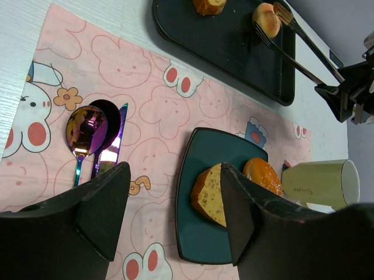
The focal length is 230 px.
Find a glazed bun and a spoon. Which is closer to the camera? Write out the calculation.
Glazed bun: at (264, 175), depth ≈ 34.3 cm
Spoon: at (85, 131), depth ≈ 21.8 cm
Depths: 21.8 < 34.3
Closer to the camera: spoon
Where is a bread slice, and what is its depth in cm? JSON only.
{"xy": [211, 193], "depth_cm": 29.6}
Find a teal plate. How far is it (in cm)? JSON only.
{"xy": [198, 234], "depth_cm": 29.8}
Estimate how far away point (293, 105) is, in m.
0.52
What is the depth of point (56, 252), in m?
0.07
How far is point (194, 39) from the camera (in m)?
0.35
